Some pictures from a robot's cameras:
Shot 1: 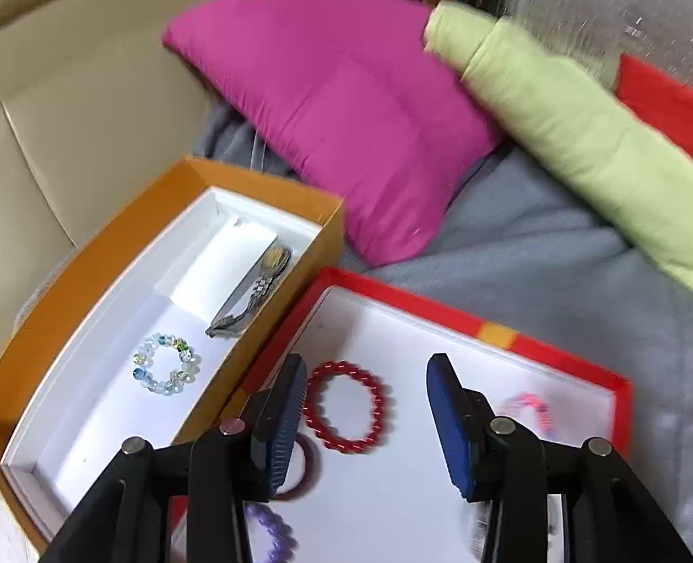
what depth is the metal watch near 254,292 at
0.272 m.
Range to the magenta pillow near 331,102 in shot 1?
0.272 m.
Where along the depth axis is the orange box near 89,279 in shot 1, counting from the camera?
0.244 m.
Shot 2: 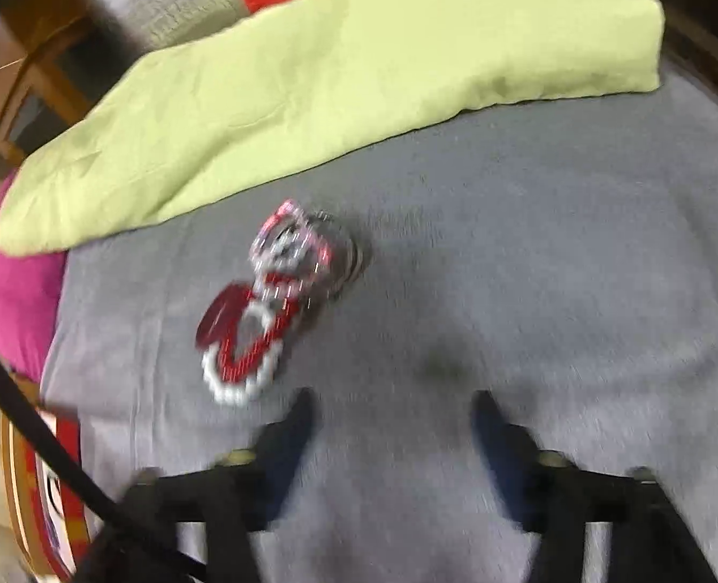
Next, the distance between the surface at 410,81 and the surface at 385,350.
0.196 m.
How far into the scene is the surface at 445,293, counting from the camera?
0.173 m.
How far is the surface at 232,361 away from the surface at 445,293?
0.137 m.
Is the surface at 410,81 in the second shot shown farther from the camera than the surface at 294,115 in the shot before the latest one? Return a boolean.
False
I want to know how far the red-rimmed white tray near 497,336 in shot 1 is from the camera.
0.222 m.
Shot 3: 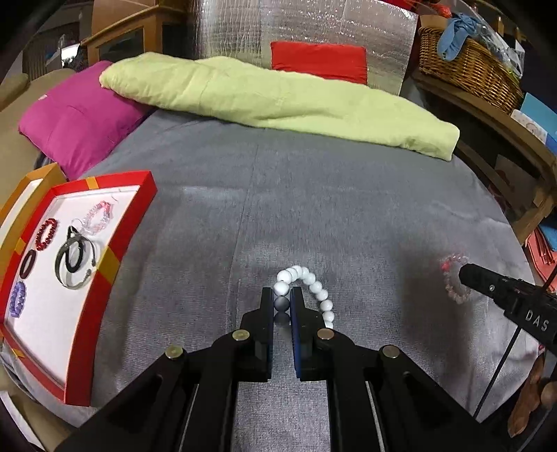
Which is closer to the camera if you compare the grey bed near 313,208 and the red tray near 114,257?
The red tray.
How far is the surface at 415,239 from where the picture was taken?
0.216 m.
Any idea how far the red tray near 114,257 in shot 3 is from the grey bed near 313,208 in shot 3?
0.214 m.
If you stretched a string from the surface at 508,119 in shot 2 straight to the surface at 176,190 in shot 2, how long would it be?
0.316 m.
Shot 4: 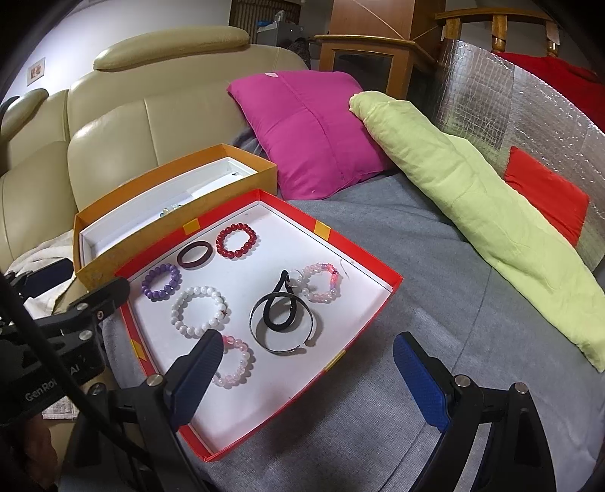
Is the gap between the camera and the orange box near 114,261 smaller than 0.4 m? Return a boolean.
True
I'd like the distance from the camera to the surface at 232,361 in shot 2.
0.196 m.
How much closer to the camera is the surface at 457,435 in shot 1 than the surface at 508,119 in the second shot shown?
0.137 m.
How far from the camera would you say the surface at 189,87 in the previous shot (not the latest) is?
0.311 m.
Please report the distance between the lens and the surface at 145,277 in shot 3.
0.163 m.
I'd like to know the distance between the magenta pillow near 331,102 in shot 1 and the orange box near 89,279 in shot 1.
0.274 m.
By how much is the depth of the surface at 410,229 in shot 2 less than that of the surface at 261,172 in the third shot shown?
0.078 m.
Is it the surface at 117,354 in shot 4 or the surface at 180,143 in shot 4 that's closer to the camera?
The surface at 117,354 in shot 4.
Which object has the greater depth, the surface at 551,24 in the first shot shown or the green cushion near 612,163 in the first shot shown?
The surface at 551,24 in the first shot shown.
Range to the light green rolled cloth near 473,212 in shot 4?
0.317 m.
